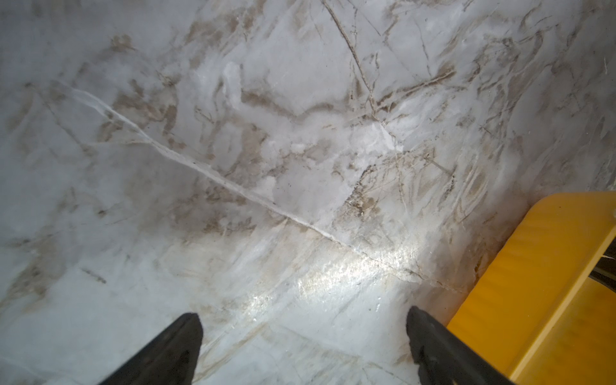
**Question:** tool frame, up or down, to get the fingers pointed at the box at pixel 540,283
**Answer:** Down

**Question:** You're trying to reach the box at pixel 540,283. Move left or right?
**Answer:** Right

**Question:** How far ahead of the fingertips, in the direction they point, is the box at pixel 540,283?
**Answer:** Approx. 6.0 cm

